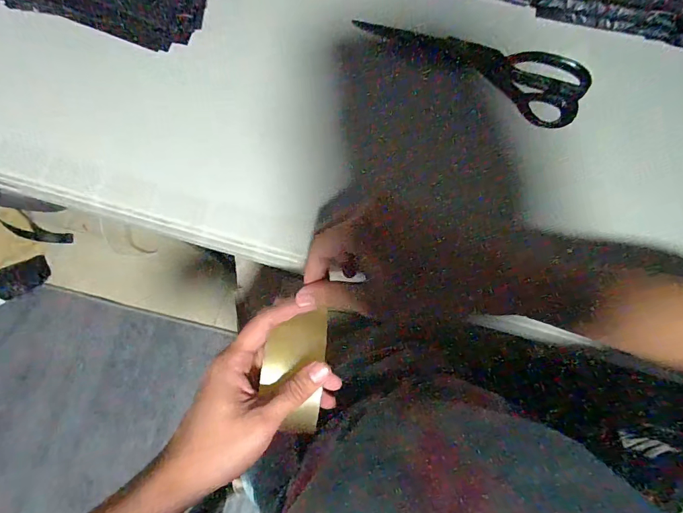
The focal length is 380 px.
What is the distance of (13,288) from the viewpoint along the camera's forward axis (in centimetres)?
103.7

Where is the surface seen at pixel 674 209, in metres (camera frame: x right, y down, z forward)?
(0.438, -0.062, 0.494)

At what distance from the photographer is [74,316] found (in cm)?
103.2

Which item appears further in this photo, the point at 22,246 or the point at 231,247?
the point at 22,246

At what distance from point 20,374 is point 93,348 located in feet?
0.62

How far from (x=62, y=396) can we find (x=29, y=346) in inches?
6.48

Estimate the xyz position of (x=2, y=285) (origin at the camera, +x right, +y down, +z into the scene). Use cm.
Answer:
(-93.6, 7.9, 103.7)

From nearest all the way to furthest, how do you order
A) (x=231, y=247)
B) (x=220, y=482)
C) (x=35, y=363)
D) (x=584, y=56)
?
(x=220, y=482), (x=231, y=247), (x=584, y=56), (x=35, y=363)

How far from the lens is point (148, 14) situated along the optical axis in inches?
14.57

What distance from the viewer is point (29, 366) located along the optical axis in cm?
100.6

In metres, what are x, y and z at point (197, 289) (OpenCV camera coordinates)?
(-0.404, 0.092, 1.058)

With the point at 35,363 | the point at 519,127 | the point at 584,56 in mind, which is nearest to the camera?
the point at 519,127

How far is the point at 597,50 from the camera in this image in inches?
20.73

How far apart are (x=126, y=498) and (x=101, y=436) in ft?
3.16

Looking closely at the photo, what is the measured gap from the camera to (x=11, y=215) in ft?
3.44

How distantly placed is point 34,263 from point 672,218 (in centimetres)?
142.4

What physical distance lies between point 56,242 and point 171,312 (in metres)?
0.40

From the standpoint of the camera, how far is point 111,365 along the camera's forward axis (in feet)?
3.38

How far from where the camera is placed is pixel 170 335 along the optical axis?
102.1 centimetres

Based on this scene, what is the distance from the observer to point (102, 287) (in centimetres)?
106.6

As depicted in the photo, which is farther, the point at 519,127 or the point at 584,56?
the point at 584,56

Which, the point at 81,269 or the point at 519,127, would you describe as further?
the point at 81,269

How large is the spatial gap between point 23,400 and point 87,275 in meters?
0.35
